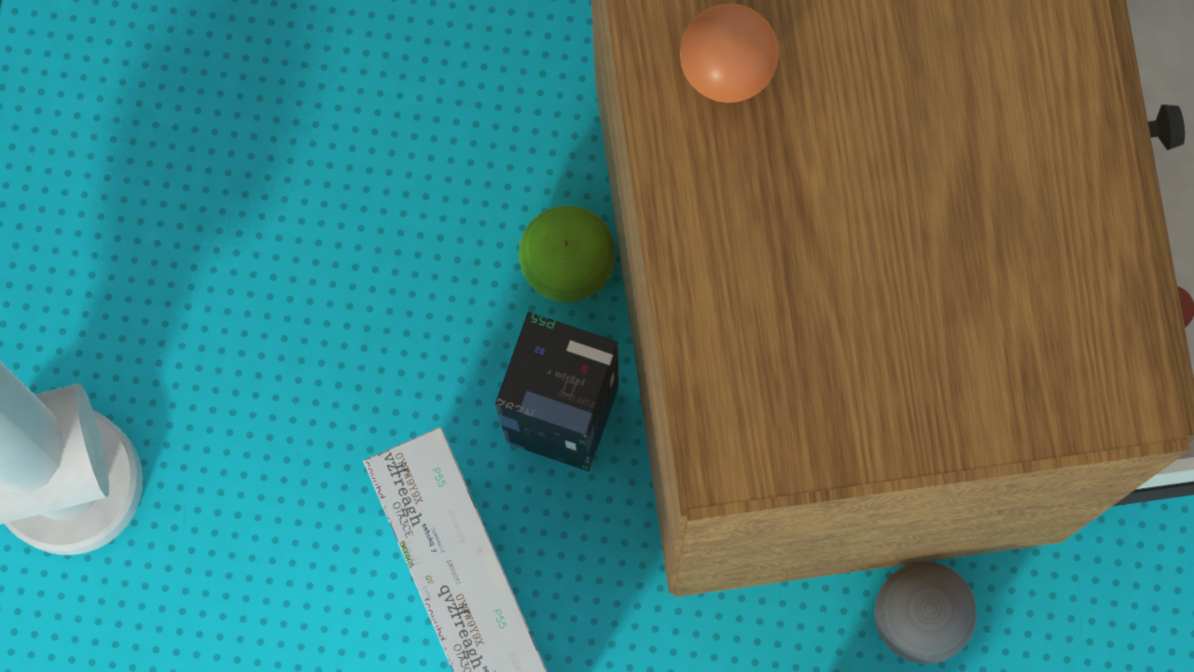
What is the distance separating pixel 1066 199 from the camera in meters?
1.67

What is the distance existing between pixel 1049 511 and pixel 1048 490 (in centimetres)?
13.8

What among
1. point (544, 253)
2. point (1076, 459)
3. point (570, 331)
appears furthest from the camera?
point (544, 253)

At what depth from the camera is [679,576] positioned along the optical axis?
1.97 m

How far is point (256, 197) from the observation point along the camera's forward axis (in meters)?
2.18

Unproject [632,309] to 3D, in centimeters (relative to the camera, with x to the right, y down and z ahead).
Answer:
(2.5, -1.9, 202.7)

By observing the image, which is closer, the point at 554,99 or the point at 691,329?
the point at 691,329

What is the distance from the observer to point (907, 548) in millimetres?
1998

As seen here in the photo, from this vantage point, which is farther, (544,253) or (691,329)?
(544,253)

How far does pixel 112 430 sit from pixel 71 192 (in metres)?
0.20

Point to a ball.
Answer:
[925, 612]

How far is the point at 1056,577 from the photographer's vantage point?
83.62 inches

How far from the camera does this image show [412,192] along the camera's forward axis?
2.18 meters

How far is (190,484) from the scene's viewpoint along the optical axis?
7.031ft

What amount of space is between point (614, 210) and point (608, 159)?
0.187ft

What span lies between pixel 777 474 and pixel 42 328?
743 mm

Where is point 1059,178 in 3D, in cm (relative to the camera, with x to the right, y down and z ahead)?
(26.8, -9.1, 167.0)

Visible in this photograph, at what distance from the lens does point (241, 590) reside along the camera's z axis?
2.13m
